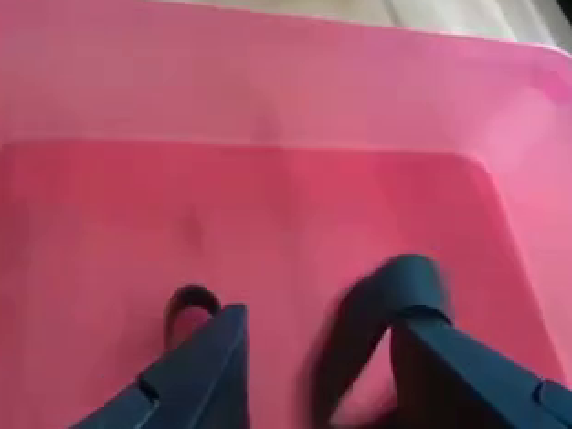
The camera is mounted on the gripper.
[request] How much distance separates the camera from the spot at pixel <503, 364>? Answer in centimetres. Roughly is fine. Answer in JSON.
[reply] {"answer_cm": 8}
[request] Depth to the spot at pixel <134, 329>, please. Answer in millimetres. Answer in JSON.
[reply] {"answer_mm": 213}
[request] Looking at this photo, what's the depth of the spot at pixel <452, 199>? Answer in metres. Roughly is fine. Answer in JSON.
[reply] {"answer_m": 0.29}
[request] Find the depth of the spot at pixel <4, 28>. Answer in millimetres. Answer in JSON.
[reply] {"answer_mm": 196}
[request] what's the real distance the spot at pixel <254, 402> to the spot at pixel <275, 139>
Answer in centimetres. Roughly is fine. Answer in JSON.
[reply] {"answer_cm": 12}
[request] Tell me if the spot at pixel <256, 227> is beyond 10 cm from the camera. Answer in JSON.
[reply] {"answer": true}
